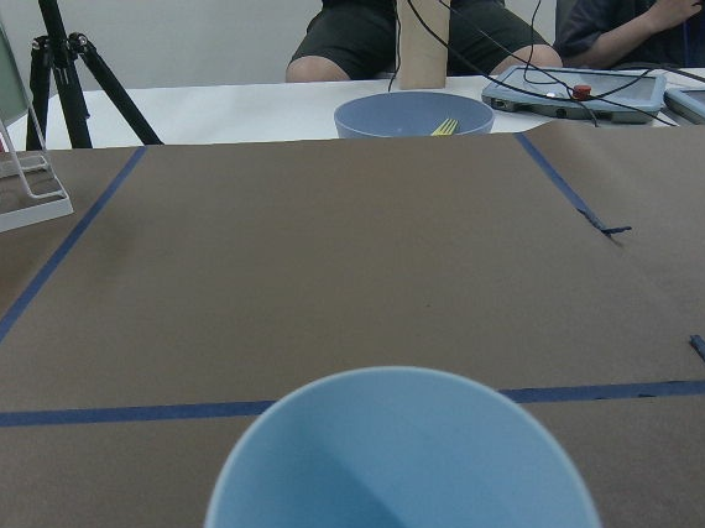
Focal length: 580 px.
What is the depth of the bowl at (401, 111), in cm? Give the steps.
Actual size ≈ 19.8 cm
Opposite edges: (334, 116), (492, 111)
Apparent size = sqrt((492 - 334)^2 + (116 - 111)^2) = 158 px
Distance = focal length * actual size / apparent size = 580 * 19.8 / 158 = 72.7 cm
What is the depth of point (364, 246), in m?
0.422
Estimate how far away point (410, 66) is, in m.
1.137
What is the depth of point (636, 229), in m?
0.432
